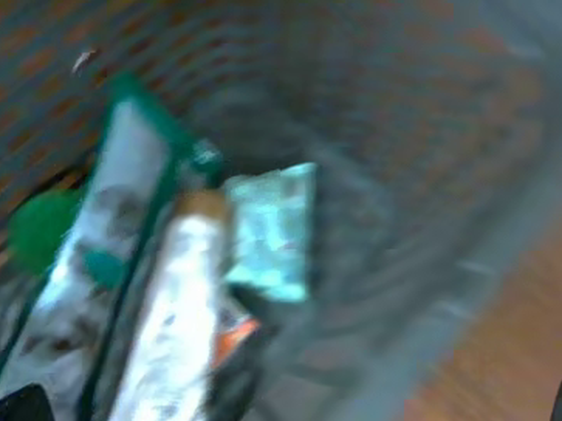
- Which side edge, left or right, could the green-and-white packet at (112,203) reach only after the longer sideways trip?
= right
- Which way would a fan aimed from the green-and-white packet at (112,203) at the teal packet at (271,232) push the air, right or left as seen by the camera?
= right
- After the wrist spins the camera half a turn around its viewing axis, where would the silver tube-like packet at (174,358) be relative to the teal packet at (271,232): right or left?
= right
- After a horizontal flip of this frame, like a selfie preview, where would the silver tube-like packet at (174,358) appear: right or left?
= right
